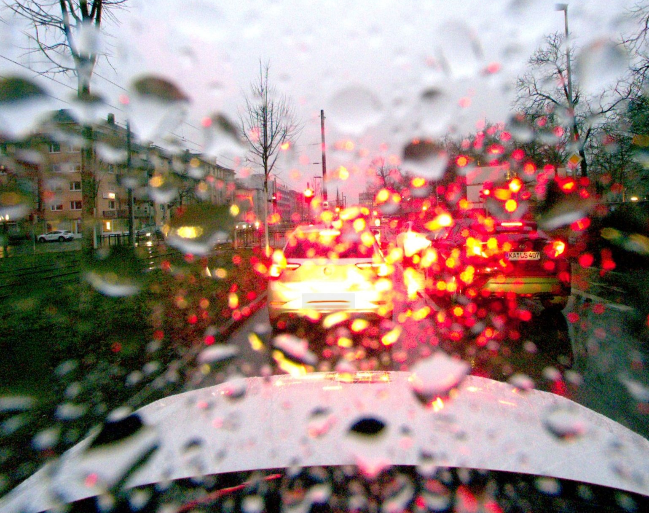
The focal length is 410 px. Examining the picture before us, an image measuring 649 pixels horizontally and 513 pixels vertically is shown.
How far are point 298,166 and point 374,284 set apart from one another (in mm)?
26996

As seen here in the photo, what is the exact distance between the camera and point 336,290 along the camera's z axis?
17.3 feet

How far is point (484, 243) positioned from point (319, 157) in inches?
1036

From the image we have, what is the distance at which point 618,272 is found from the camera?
32.0 ft

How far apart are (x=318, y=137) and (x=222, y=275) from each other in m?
22.2

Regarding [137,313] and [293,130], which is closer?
[137,313]

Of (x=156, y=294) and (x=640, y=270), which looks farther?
(x=640, y=270)

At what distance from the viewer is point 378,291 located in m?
5.28

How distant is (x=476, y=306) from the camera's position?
6185 millimetres

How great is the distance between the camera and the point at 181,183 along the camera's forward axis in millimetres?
79455

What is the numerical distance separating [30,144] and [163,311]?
70294mm

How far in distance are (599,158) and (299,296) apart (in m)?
12.7

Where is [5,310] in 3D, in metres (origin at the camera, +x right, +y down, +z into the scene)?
(-5.69, 0.92, 7.91)

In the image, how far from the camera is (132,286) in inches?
384

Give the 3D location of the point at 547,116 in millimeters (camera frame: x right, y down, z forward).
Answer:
(7785, -4783, 13309)

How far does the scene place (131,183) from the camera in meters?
69.1

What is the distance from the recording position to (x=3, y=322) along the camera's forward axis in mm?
6760

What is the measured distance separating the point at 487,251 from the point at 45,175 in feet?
229

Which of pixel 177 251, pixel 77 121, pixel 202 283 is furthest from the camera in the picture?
pixel 177 251

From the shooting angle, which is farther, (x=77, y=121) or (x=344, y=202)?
(x=344, y=202)

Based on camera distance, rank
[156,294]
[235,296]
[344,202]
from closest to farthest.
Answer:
[235,296] < [156,294] < [344,202]

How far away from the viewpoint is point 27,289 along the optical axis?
10313 mm

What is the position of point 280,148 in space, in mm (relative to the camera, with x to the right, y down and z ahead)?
(-1511, -3825, 14434)
